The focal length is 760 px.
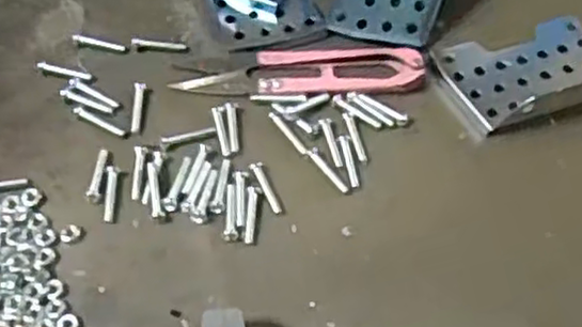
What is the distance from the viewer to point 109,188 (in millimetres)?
288

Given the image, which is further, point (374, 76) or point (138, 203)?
point (374, 76)

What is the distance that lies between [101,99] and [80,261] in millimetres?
70

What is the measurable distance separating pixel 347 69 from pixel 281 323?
0.112m

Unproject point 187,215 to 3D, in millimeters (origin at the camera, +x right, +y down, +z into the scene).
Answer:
(-38, 19, 283)

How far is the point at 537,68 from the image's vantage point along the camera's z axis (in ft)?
1.055

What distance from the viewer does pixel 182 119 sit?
1.002ft

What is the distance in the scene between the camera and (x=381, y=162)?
30.1cm

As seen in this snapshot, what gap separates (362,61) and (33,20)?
5.65 inches

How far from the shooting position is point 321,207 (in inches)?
11.40

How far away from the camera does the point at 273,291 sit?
272mm

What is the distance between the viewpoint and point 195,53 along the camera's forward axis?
323 mm

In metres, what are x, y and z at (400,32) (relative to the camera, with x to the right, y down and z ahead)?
(0.047, -0.056, 0.328)

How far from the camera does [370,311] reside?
0.887ft

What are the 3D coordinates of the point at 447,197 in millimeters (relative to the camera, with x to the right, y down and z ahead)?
(61, 13, 295)

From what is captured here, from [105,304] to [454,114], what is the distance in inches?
6.12

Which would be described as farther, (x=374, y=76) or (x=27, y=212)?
(x=374, y=76)

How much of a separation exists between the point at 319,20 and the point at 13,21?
0.133 metres

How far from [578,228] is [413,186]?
0.064 meters

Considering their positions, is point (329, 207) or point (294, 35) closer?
point (329, 207)

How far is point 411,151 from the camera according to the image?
0.998 ft
